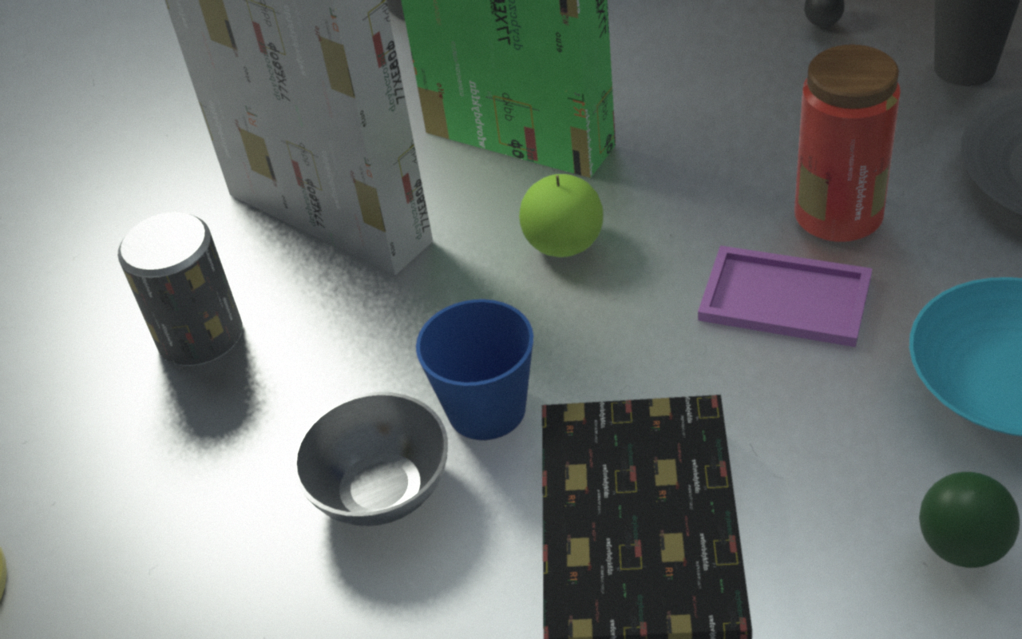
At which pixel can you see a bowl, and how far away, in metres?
(371, 458), 0.983 metres

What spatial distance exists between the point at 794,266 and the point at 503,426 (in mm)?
288

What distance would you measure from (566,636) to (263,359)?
0.389 m

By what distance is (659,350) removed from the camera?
1036 millimetres

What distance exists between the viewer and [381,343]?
1073 millimetres

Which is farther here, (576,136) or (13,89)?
(13,89)

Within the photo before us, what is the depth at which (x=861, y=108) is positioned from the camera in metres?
0.999

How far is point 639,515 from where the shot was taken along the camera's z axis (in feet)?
2.870

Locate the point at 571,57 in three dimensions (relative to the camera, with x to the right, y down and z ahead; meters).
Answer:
(0.051, -0.223, 1.105)

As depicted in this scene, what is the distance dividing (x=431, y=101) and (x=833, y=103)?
15.68 inches

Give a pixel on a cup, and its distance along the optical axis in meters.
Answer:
(478, 356), 1.014 meters

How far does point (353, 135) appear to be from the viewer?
1.029m

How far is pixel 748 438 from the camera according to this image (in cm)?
96.5

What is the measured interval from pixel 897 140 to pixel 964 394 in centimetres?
31.1

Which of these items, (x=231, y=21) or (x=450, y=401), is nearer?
(x=450, y=401)

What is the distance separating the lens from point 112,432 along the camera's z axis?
1035mm

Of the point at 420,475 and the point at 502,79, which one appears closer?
the point at 420,475

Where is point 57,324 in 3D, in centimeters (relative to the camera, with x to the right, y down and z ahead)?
(-39.3, 0.4, 113.0)

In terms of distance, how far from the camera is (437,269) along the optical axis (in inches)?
44.45
